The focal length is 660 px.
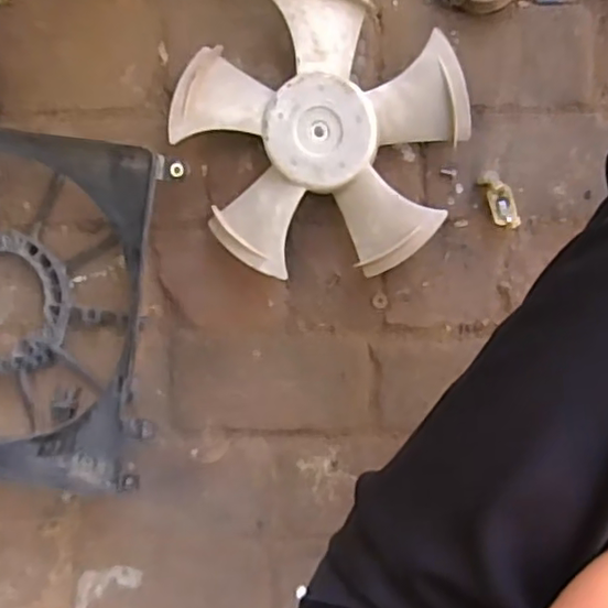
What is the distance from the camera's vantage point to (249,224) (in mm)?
732

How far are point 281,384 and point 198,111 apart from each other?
1.018 ft

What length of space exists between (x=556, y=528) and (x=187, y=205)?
0.58m

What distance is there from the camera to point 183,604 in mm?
819

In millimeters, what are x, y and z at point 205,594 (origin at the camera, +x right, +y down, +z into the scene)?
(-118, 360, 813)

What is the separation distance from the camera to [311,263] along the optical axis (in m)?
0.77

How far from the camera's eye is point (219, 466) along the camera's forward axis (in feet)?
2.62

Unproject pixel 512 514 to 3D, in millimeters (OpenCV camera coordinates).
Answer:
(113, 115, 337)

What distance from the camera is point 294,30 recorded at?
0.70 meters

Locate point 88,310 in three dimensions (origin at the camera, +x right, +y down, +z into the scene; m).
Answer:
(-0.239, 0.011, 0.796)

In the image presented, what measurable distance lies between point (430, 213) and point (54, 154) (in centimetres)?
40.1

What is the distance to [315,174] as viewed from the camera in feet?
2.31

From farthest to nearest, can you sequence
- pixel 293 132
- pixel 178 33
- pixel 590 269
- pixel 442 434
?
pixel 178 33, pixel 293 132, pixel 442 434, pixel 590 269

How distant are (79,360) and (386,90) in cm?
46.8

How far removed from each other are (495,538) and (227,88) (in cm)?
55.6

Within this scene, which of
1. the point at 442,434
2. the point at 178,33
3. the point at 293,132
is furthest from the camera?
the point at 178,33

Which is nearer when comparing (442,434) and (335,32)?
(442,434)

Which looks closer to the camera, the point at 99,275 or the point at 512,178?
the point at 512,178

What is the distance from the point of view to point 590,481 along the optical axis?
31.4 centimetres

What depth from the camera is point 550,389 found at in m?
0.32

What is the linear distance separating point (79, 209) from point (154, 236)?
95 mm

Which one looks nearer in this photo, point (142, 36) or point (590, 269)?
point (590, 269)

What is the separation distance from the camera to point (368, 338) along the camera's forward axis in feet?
2.48
